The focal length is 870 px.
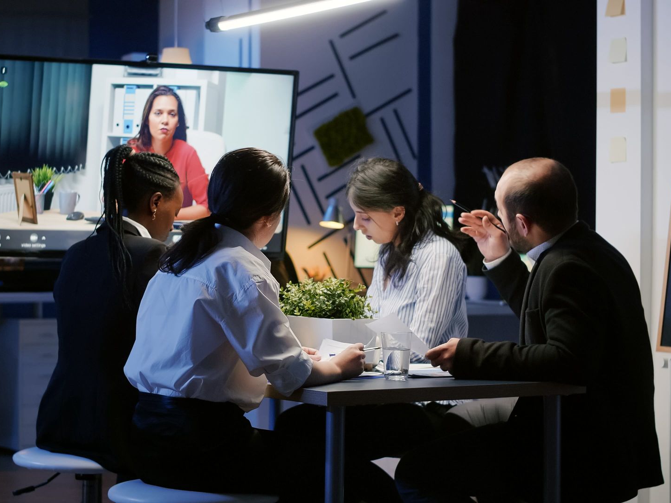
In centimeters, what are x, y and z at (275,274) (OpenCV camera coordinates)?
(-32, 12, 461)

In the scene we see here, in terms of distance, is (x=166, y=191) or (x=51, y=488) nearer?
(x=166, y=191)

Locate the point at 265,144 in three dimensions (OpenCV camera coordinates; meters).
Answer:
(-0.36, -0.54, 4.43)

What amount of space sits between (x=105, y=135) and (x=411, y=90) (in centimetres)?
256

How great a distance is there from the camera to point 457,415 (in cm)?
250

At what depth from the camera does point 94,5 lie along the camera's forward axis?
246 inches

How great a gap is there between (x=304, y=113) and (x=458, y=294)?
341 cm

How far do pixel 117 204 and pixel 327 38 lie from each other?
4.01 metres

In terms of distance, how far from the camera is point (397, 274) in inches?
111

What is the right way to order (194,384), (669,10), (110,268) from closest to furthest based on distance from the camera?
(194,384) → (110,268) → (669,10)

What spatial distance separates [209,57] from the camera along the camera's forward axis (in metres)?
5.78

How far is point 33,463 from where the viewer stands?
2039 mm

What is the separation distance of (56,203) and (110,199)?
2095 mm

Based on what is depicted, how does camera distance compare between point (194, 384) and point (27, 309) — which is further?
point (27, 309)

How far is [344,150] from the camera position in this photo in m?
5.96

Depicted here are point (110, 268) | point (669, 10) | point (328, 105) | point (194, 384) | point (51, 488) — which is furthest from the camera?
point (328, 105)

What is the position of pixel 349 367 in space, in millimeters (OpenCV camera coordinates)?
(30, 251, 1889)

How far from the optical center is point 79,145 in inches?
167

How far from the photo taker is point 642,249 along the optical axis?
312 cm

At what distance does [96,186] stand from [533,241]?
2.72m

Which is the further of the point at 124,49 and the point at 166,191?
the point at 124,49

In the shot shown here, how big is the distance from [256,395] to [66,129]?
2.81 metres

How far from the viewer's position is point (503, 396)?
6.13ft
